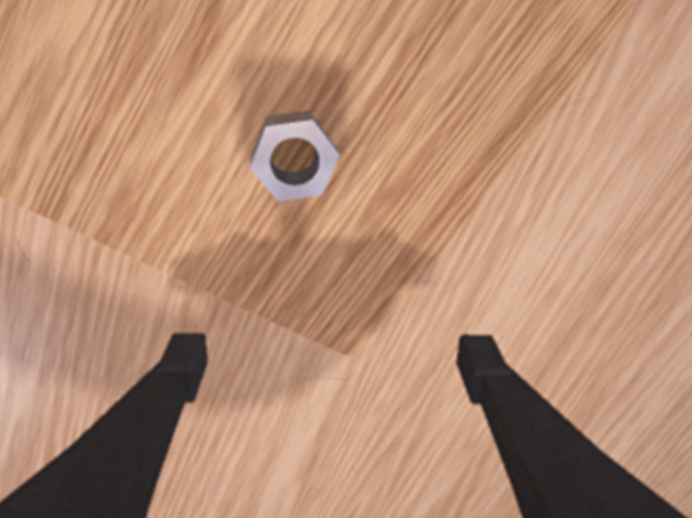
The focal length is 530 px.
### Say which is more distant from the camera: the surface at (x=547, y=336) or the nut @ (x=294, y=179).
surface at (x=547, y=336)

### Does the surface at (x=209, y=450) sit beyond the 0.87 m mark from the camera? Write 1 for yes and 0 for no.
0

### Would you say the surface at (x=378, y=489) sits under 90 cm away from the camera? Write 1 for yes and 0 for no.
1

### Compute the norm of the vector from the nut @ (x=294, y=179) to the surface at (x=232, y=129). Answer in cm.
4.0

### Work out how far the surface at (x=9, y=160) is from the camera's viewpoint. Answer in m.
0.257

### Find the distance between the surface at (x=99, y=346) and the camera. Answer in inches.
12.5

